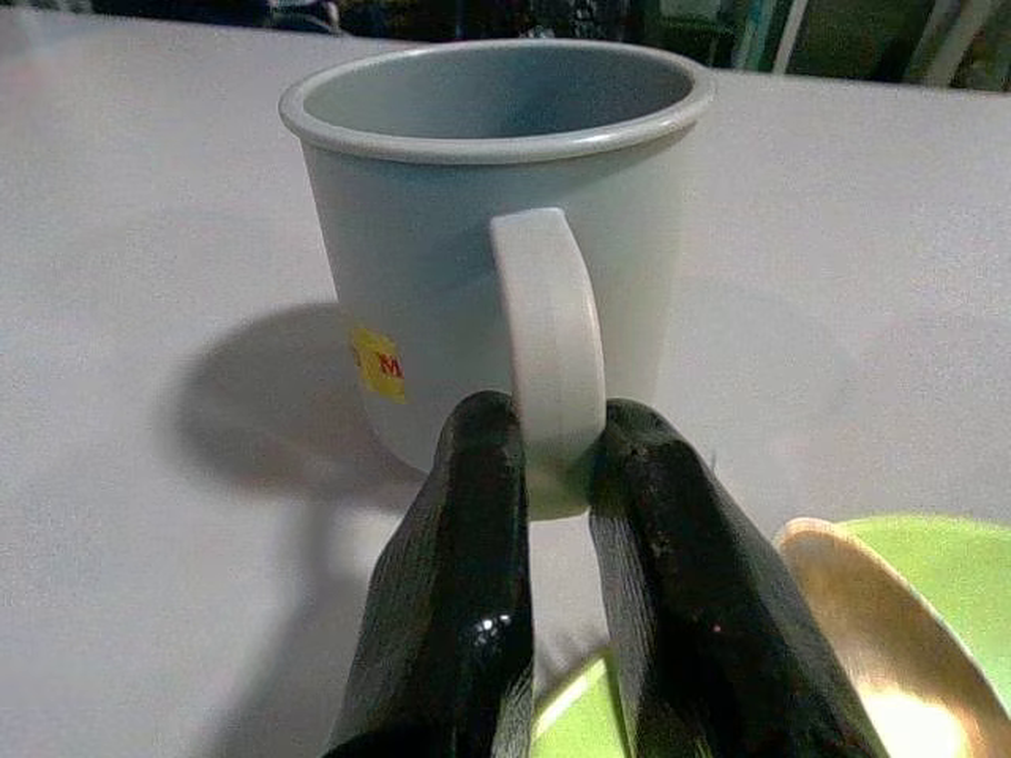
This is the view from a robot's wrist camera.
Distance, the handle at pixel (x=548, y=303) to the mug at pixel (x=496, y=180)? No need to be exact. Roughly 3 centimetres
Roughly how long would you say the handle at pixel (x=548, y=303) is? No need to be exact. Roughly 5 centimetres
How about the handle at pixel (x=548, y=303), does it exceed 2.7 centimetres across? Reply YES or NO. NO
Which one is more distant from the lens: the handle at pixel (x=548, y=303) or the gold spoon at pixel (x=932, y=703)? The gold spoon
